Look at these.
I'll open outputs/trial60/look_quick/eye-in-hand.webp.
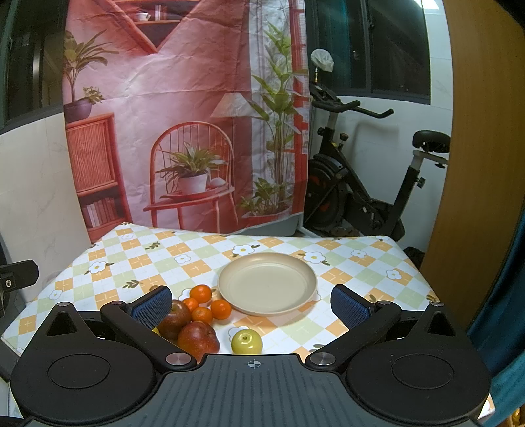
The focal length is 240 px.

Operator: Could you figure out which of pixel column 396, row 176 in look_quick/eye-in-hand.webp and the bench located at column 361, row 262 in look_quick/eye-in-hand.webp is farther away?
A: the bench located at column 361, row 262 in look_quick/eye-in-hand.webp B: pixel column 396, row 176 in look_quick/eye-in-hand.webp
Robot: B
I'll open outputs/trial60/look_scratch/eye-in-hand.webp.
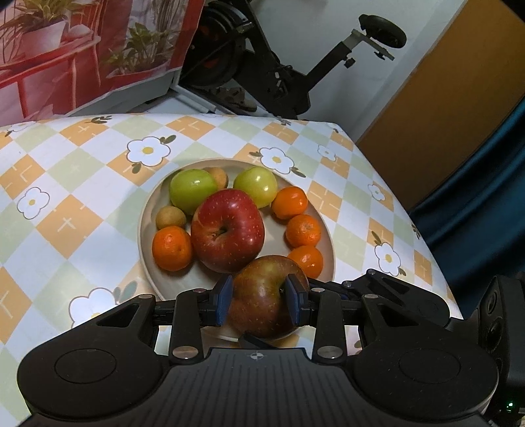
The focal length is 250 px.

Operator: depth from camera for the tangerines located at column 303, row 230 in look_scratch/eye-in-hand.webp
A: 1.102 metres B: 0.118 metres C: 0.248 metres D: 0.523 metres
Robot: C
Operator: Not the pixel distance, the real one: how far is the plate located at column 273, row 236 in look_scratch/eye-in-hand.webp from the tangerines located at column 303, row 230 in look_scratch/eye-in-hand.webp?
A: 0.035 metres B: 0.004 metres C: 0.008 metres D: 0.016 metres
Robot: A
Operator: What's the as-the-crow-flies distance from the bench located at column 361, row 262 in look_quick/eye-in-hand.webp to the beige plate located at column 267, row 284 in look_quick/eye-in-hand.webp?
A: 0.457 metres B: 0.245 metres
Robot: B
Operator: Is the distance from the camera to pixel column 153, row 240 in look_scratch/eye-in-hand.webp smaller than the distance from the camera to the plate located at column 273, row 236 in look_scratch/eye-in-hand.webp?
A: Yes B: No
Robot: A
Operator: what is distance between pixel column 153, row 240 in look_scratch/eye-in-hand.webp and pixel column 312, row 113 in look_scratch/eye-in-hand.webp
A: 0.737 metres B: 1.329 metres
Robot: B
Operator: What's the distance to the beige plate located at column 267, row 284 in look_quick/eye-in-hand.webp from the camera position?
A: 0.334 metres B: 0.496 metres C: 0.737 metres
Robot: B
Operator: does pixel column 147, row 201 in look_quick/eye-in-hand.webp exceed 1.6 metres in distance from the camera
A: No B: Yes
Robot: A
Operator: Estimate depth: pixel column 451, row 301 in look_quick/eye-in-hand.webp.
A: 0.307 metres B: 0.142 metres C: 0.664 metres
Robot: C
